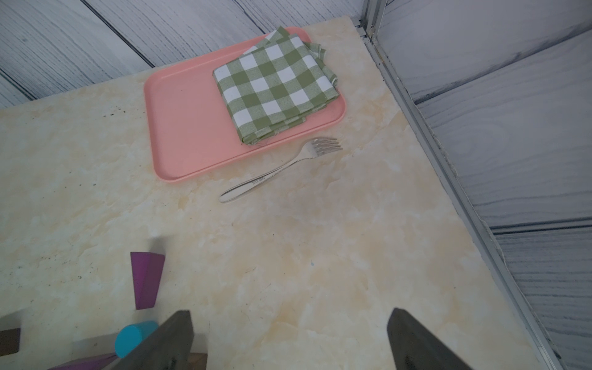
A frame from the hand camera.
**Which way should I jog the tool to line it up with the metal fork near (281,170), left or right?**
The answer is left.

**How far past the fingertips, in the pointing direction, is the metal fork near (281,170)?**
That'd be 22.2 centimetres.

